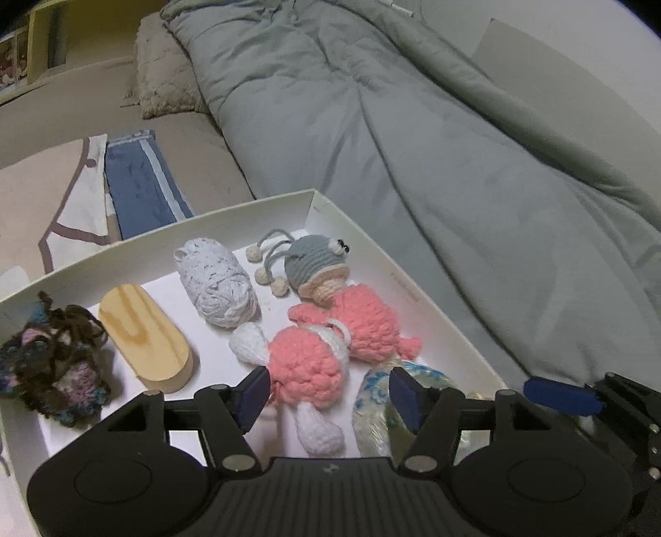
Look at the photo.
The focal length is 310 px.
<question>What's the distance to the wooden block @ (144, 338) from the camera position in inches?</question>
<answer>7.1</answer>
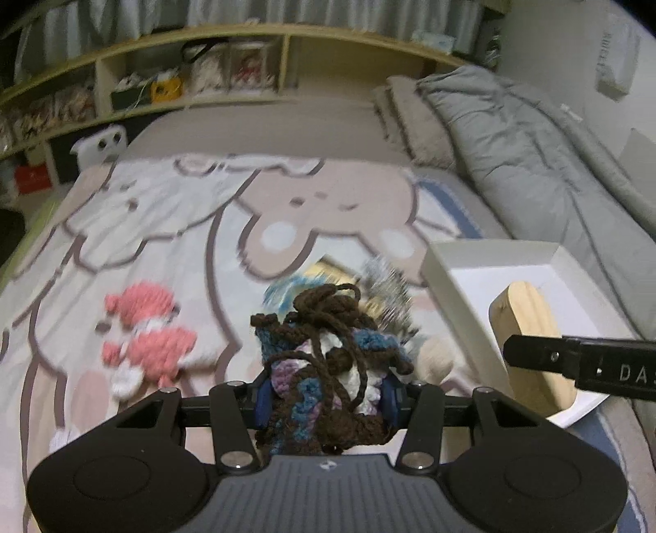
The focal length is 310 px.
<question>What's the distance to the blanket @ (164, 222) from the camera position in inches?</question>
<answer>15.6</answer>
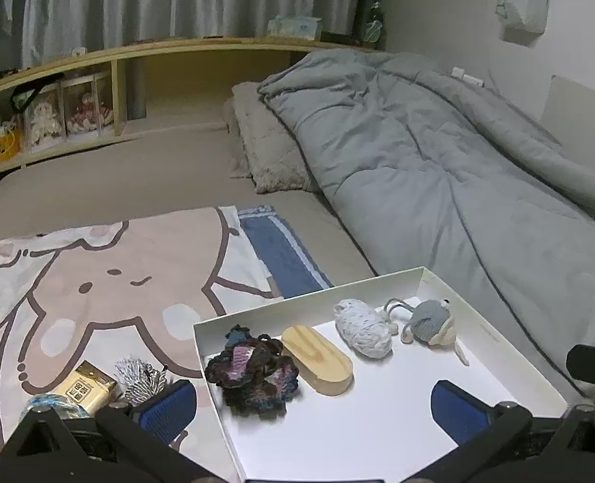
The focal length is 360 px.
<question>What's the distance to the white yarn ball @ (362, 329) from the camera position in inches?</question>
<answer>14.6</answer>
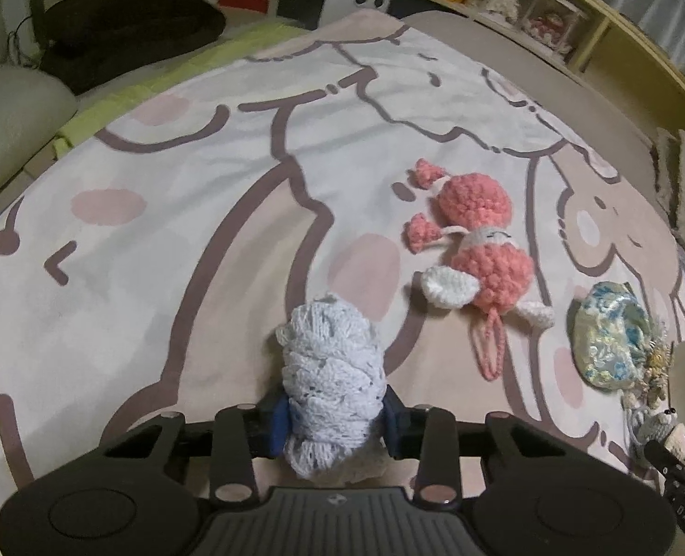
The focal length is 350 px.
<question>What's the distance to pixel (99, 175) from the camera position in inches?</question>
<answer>6.8</answer>
